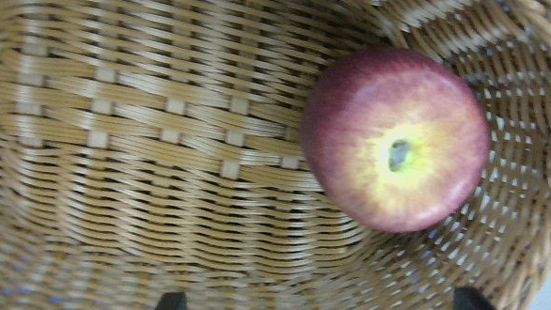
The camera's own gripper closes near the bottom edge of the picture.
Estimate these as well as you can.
1. From the camera, how far is the apple, in mm?
168
2. what sideways move puts the gripper in line with the apple, in mm?
31 to the right
3. Distance and direction, both horizontal and vertical, from the gripper's aim to the basket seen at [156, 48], in mm?
74 to the left, 97 up
4. Up or down from the gripper's aim in the wrist cam: how far to the apple, in mm?
60 up
5. depth from camera for the basket
Use mm.
210
